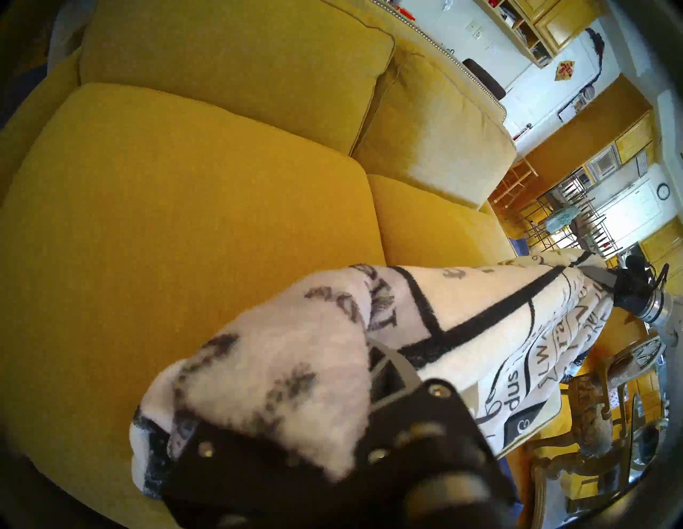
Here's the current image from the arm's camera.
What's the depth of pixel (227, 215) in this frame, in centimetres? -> 31.8
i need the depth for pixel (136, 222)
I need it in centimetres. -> 25.1
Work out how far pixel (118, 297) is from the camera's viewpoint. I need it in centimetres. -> 21.3
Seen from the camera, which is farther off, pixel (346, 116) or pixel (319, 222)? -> pixel (346, 116)
